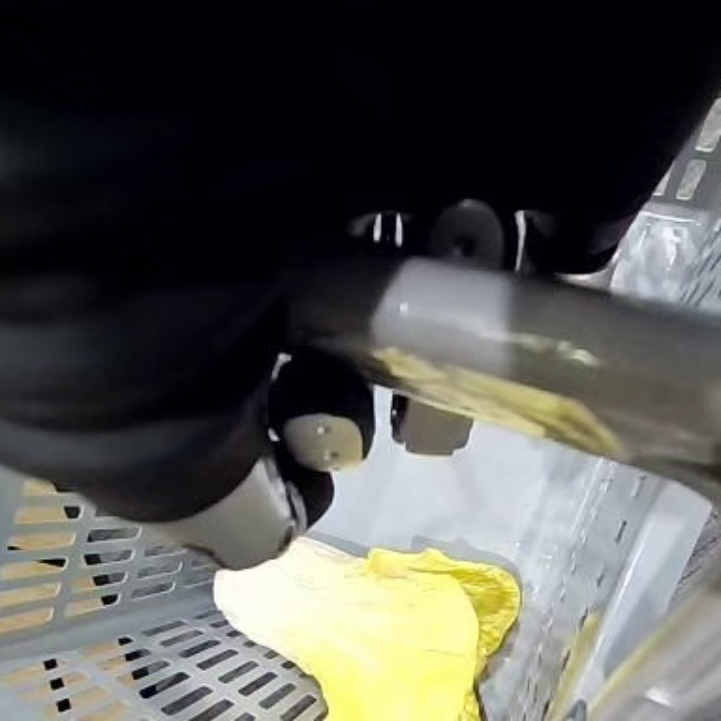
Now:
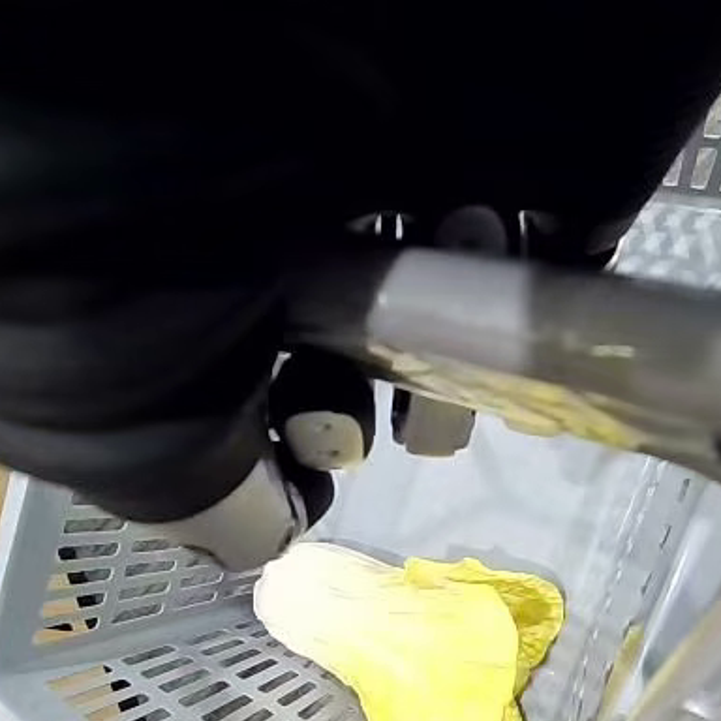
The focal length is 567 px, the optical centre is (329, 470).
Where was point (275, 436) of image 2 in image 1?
on the gripper
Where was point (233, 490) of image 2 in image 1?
on the gripper
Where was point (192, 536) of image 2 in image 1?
on the gripper
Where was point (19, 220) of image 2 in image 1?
on the gripper
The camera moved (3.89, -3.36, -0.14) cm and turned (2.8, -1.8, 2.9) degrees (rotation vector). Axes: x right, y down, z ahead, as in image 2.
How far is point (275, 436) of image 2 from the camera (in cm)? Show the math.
In image 1: it moves with the camera, so can't triangulate
Depth by eye ≈ 9.7 cm
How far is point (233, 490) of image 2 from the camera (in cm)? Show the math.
In image 1: it moves with the camera, so can't triangulate
Depth by eye ≈ 8.4 cm
